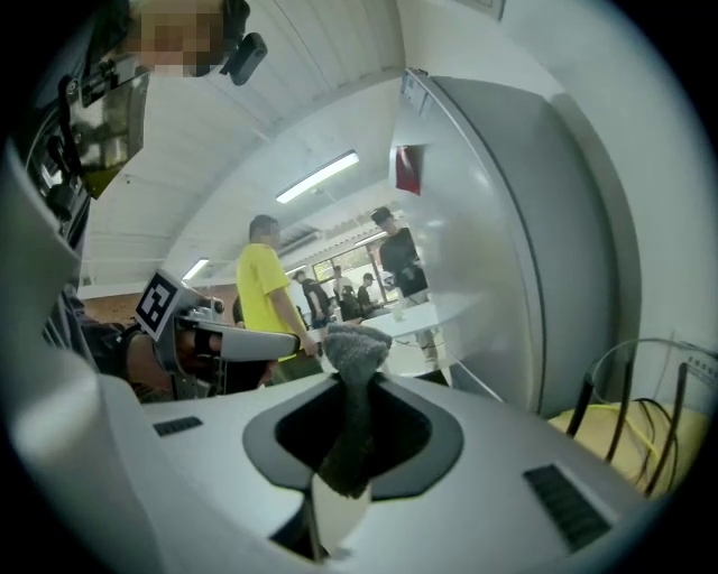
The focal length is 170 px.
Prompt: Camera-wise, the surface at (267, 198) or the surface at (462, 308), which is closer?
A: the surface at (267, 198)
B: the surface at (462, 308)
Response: B

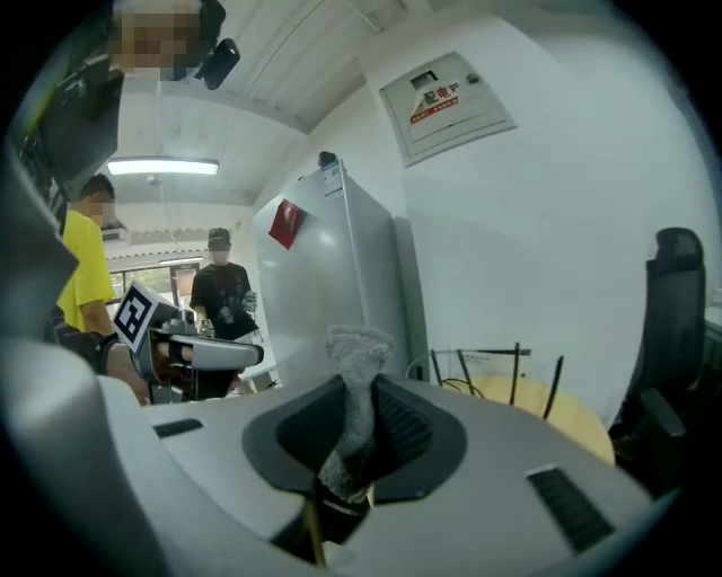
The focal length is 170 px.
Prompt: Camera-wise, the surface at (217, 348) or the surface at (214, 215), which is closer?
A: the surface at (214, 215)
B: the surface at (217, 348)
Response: B

